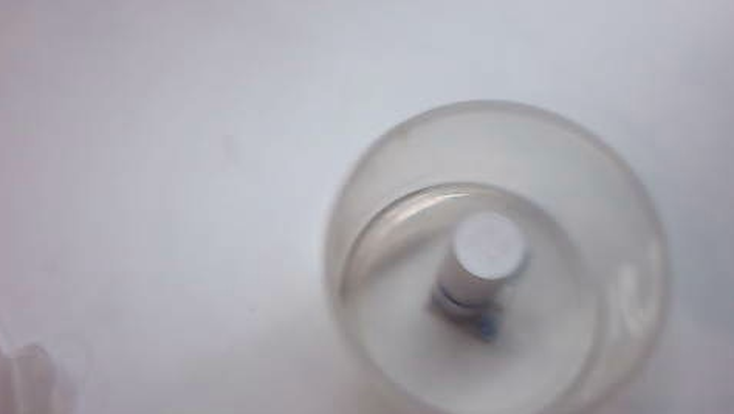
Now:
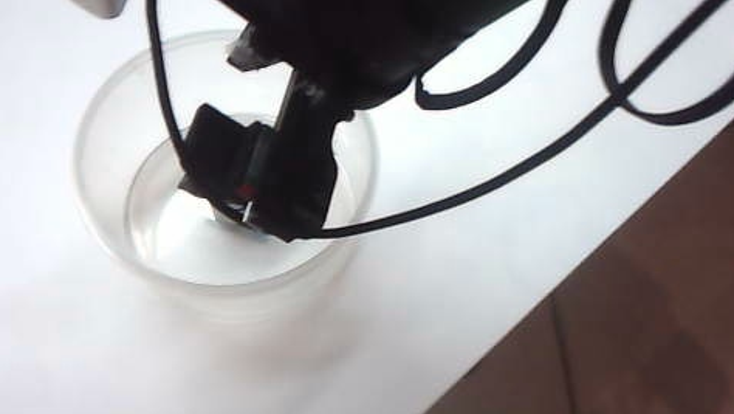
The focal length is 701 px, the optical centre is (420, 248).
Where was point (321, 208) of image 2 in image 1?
moved
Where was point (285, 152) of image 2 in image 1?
moved
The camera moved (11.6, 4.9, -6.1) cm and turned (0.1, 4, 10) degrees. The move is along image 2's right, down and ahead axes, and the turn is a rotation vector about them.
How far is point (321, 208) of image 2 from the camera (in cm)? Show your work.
Same point in image 1: it moved, so can't triangulate
Depth ~ 28.5 cm
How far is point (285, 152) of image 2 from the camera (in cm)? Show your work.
Same point in image 1: it moved, so can't triangulate
Depth ~ 26.2 cm
